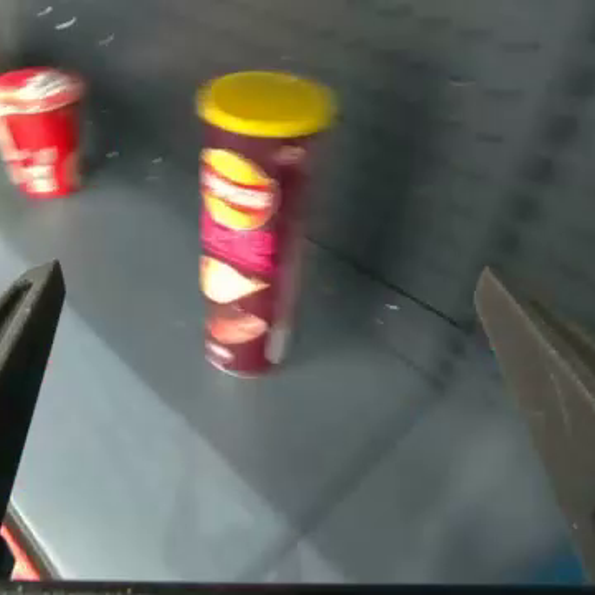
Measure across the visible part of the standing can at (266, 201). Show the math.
True size ≈ 22.0 cm
Endpoints: (266, 71), (266, 371)
Apparent size = 371 − 71 = 300 px
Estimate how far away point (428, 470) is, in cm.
38.0
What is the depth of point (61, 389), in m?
0.41
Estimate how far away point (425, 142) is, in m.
0.36
